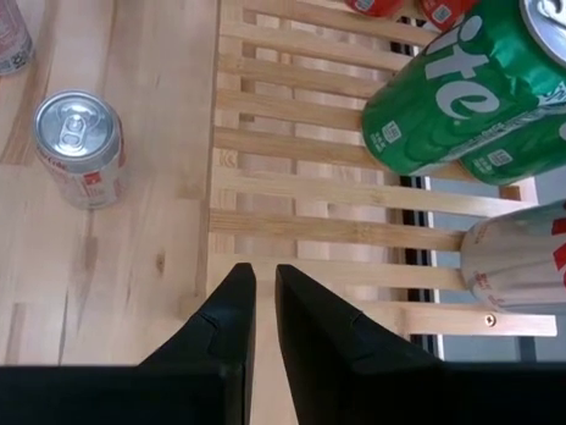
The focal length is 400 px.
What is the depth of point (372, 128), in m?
0.255
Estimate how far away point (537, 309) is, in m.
0.232
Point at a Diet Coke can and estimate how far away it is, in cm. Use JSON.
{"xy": [545, 254], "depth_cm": 20.7}
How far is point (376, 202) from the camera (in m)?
0.266
